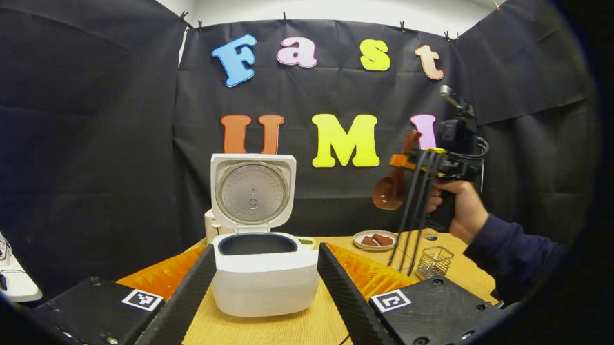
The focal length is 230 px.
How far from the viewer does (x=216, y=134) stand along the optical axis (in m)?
1.01

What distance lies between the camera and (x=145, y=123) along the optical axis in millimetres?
771

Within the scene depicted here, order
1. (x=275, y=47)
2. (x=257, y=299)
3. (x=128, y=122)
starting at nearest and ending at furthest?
1. (x=257, y=299)
2. (x=128, y=122)
3. (x=275, y=47)

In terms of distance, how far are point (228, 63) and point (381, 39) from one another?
917mm

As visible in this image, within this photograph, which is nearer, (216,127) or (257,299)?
(257,299)

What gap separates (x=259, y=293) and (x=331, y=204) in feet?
2.44

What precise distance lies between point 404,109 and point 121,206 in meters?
1.45

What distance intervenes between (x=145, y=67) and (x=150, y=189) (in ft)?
2.17

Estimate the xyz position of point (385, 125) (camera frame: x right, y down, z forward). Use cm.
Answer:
(41.2, -26.3, 105.8)

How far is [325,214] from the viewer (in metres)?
1.06

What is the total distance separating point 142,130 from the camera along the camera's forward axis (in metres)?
0.76

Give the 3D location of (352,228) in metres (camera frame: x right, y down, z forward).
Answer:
(0.235, 0.318, 1.065)

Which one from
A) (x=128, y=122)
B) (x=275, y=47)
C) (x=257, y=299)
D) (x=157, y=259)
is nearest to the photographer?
(x=257, y=299)

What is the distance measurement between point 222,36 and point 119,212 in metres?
1.19

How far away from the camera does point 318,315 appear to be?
40.2cm

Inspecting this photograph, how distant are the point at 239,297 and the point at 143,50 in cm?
116.0

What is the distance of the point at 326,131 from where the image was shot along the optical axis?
1.05 metres

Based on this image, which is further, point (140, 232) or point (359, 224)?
point (359, 224)

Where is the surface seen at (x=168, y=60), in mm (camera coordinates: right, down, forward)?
(-702, -653, 832)

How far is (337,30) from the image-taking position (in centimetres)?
101.3

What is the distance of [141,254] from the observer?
2.437 feet

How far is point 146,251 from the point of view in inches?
30.41
